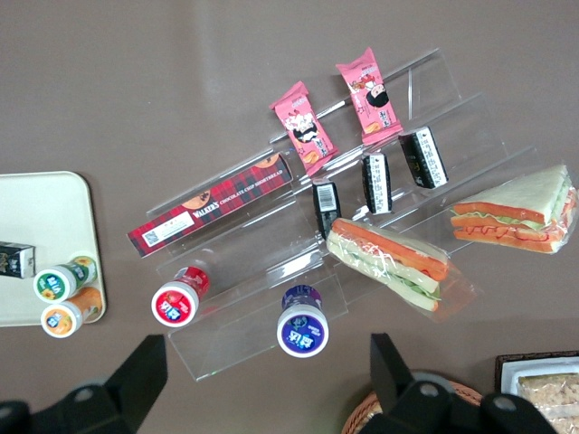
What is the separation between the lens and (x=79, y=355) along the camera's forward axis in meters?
0.630

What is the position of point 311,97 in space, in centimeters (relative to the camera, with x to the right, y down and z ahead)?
(2.9, -18.9, 54.8)

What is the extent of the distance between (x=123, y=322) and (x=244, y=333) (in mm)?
218

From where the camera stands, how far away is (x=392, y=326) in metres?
0.612

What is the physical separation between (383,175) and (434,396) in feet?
1.172

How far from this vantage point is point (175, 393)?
640 millimetres

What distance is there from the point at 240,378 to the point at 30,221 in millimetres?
455

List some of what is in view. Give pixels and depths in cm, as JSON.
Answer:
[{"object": "blue-lidded cup", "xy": [302, 327], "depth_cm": 36.4}]

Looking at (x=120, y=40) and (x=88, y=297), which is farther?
(x=88, y=297)

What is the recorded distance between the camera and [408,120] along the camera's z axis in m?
0.551

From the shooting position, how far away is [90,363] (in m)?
0.632

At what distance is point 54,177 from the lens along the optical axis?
0.572m

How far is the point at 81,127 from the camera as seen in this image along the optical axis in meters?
0.562

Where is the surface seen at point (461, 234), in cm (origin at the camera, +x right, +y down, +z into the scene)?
(20.3, 2.1, 41.9)

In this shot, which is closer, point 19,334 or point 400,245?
point 400,245

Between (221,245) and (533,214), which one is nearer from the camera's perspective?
(533,214)

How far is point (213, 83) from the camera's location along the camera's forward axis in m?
0.547

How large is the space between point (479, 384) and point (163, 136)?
70.3cm
